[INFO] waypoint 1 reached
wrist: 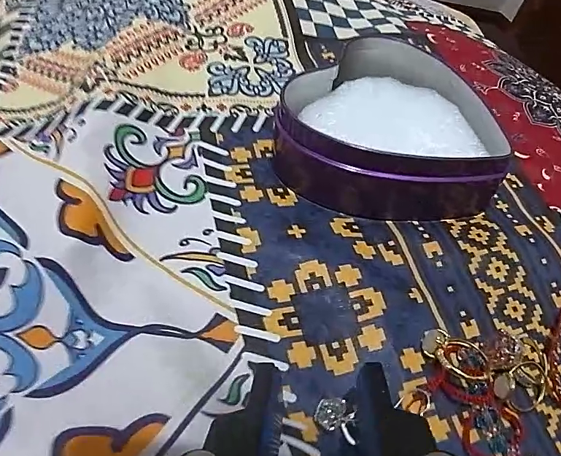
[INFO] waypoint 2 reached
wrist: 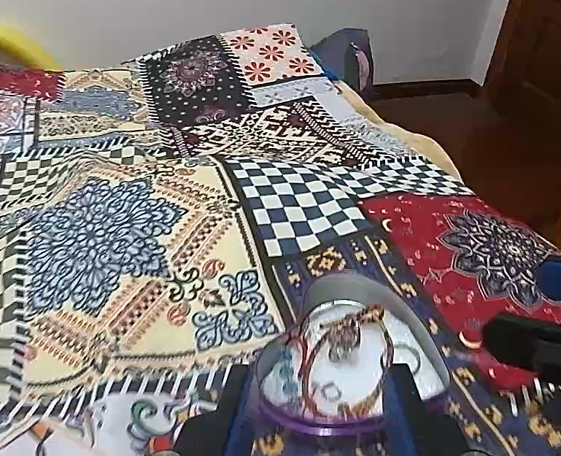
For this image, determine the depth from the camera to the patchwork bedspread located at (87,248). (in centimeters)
29.8 cm
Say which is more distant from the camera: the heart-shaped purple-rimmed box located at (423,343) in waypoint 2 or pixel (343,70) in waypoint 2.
pixel (343,70) in waypoint 2
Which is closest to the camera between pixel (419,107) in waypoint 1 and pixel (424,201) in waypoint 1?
pixel (424,201) in waypoint 1
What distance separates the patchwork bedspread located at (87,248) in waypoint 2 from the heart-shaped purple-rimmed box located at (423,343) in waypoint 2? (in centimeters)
23.1 cm
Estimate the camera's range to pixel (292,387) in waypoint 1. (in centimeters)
13.1 cm
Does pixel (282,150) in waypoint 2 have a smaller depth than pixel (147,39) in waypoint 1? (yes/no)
no
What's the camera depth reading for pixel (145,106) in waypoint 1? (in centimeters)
19.5 cm
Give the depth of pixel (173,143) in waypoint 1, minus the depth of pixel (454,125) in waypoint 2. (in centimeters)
-163.9 cm
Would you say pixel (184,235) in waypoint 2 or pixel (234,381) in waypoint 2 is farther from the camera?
pixel (184,235) in waypoint 2
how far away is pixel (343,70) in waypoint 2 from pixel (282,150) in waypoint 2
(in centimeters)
95.5 cm
